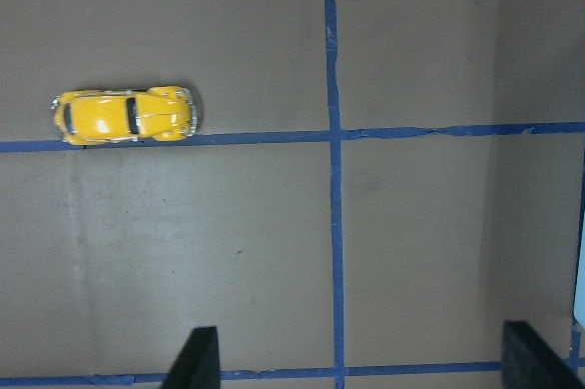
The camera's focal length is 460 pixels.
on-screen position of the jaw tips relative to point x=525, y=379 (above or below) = Above
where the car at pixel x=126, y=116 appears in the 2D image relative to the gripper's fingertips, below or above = Above
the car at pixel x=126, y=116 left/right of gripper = Left
